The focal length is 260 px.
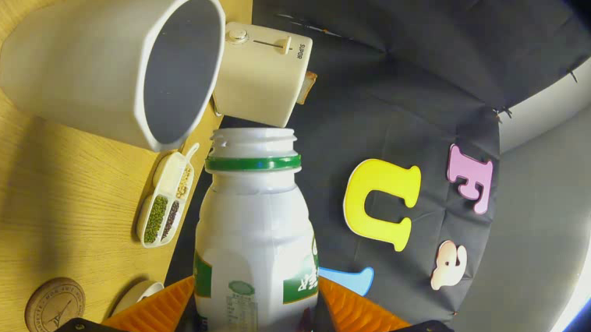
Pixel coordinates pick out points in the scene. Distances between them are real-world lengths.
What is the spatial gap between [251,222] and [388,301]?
932 millimetres

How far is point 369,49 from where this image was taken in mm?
863

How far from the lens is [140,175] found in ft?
0.92

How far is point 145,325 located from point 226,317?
1.44 inches

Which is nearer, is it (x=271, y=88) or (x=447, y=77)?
(x=271, y=88)

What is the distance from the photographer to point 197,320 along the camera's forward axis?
97mm

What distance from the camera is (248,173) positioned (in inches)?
3.68

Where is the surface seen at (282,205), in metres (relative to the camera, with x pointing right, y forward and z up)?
(-0.005, 0.097, -0.017)

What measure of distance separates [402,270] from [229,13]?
0.99 meters

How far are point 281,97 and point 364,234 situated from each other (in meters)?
0.59

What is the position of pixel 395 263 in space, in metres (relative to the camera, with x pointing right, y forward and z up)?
(0.364, 0.790, -0.383)

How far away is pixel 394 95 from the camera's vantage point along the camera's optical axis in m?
0.86

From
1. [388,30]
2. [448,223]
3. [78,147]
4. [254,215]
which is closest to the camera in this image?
[254,215]

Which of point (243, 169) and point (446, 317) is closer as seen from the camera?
point (243, 169)

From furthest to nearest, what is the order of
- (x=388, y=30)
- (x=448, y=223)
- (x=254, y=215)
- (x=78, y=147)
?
1. (x=448, y=223)
2. (x=388, y=30)
3. (x=78, y=147)
4. (x=254, y=215)

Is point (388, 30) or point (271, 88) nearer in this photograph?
point (271, 88)

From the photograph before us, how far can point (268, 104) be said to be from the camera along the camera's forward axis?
43.8cm

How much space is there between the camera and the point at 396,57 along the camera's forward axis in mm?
852

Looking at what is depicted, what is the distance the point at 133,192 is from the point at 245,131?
10.30 inches

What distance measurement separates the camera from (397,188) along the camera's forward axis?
82.8 centimetres

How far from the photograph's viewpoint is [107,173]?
211 mm

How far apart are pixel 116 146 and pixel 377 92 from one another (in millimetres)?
841

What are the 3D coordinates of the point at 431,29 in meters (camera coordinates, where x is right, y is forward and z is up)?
(0.478, 0.649, 0.525)
